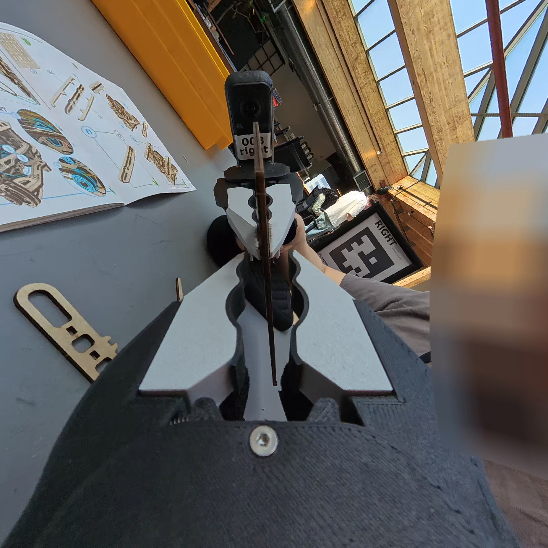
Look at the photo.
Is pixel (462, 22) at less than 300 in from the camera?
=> Yes
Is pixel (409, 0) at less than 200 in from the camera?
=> Yes
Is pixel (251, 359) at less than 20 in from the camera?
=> Yes
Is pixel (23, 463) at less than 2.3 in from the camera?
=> No
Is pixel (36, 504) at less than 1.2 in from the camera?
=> No
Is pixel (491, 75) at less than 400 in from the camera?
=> Yes
